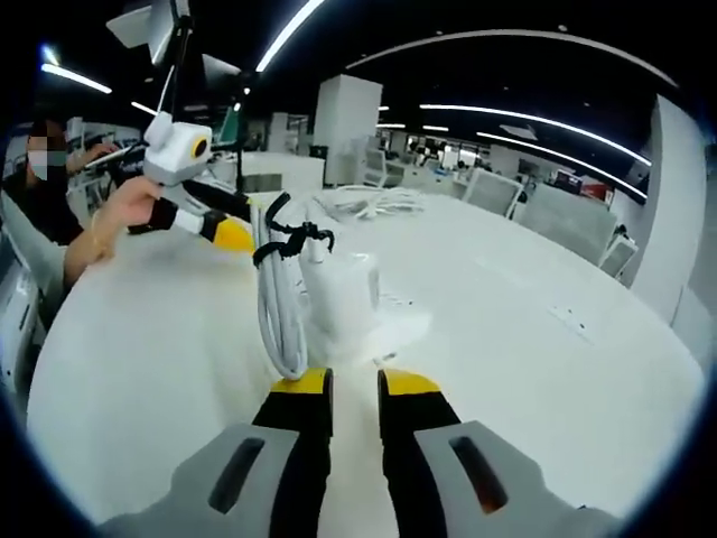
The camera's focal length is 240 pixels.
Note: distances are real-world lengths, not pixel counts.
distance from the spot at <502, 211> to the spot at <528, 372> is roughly 1.73 meters
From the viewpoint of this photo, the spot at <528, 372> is 0.15 meters away.
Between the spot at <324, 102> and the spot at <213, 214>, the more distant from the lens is the spot at <324, 102>.
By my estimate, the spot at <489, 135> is 3.81 meters from the camera.
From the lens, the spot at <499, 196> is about 1.46 meters away.
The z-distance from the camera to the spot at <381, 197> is 0.48 meters.
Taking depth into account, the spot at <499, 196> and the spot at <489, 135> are 3.67 meters apart.
